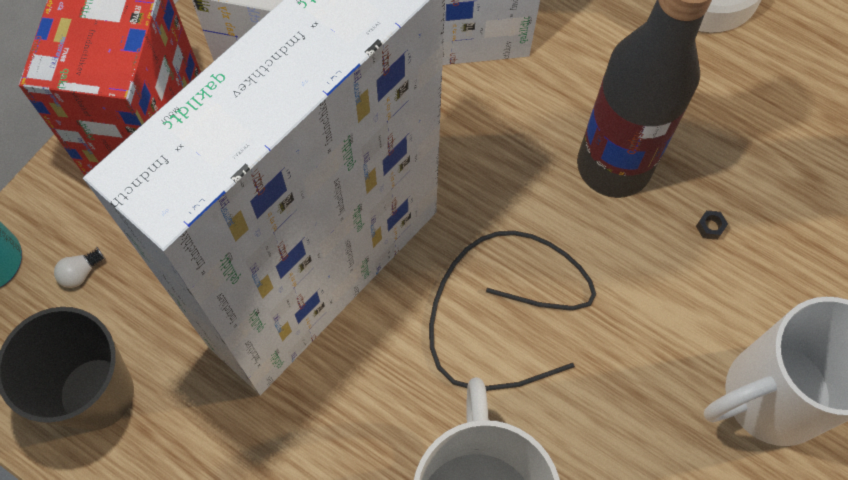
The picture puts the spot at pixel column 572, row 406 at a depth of 692 mm.
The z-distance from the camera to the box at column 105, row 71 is 606 mm.
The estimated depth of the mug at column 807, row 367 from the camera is 700 mm.
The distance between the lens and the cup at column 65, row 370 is 688 mm.
